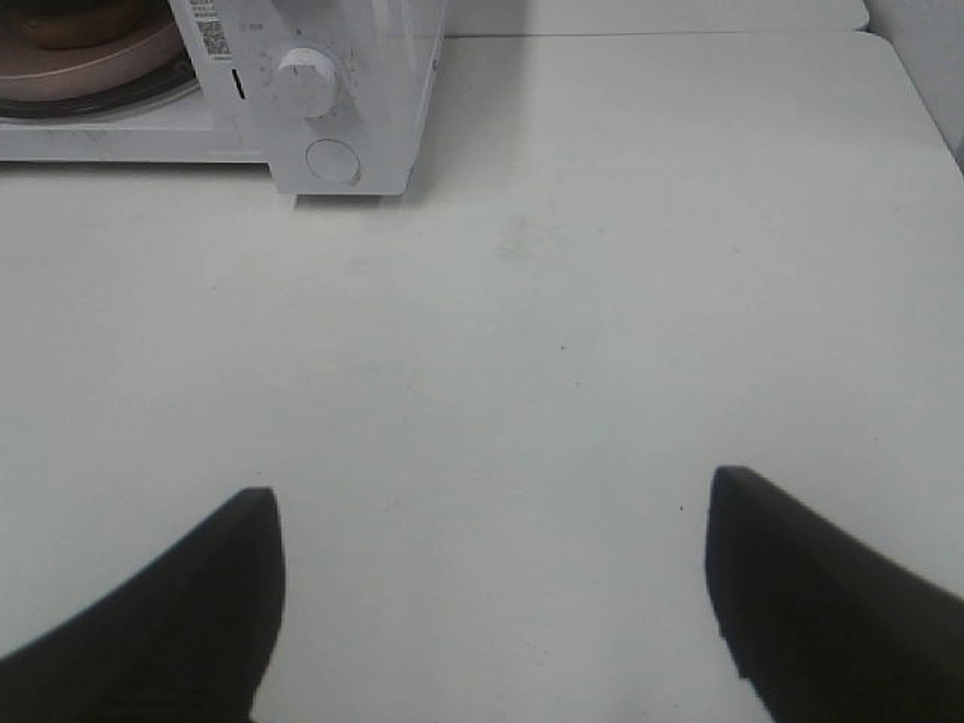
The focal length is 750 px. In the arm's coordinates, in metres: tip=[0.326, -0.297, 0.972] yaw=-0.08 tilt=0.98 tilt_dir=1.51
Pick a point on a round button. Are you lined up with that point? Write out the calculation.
Round button: pixel (333, 161)
Where the gripper would land if it went straight down: below the picture
Offset right in the picture ~ -0.098 m
Offset up in the picture ~ 0.347 m
Picture right, in the arm's axes = (cos(yaw), sin(yaw)) = (cos(-0.08), sin(-0.08)) = (0.997, -0.080)
Picture up, in the arm's axes = (-sin(yaw), cos(yaw)) = (0.080, 0.997)
Move = offset right * picture right + offset up * picture up = -0.098 * (0.997, -0.080) + 0.347 * (0.080, 0.997) = (-0.070, 0.354) m
New position = tip + move = (0.326, -0.297) + (-0.070, 0.354) = (0.256, 0.057) m
Distance to move = sqrt((-0.070)**2 + 0.354**2) = 0.361 m
Lined up (within 0.02 m)? 0.361 >= 0.02, so no
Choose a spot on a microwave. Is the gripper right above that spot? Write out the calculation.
Microwave: pixel (312, 89)
Where the gripper would land if it went straight down: below the picture
Offset right in the picture ~ -0.098 m
Offset up in the picture ~ 0.336 m
Picture right, in the arm's axes = (cos(yaw), sin(yaw)) = (cos(-0.08), sin(-0.08)) = (0.997, -0.080)
Picture up, in the arm's axes = (-sin(yaw), cos(yaw)) = (0.080, 0.997)
Move = offset right * picture right + offset up * picture up = -0.098 * (0.997, -0.080) + 0.336 * (0.080, 0.997) = (-0.071, 0.343) m
New position = tip + move = (0.326, -0.297) + (-0.071, 0.343) = (0.255, 0.046) m
Distance to move = sqrt((-0.071)**2 + 0.343**2) = 0.350 m
Lined up (within 0.02 m)? 0.350 >= 0.02, so no
